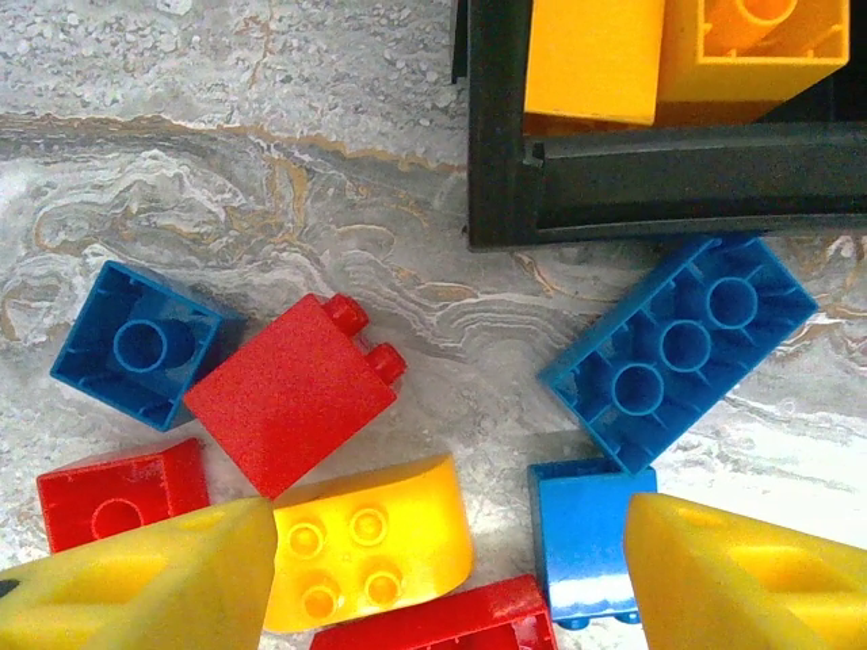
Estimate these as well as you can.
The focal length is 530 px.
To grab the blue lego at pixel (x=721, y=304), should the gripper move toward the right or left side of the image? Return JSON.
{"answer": "right"}
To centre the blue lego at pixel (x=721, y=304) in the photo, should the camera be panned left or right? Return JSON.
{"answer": "right"}
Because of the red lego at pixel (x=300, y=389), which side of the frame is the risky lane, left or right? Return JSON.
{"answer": "left"}
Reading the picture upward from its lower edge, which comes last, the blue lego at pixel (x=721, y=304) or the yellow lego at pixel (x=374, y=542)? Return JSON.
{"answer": "the blue lego"}
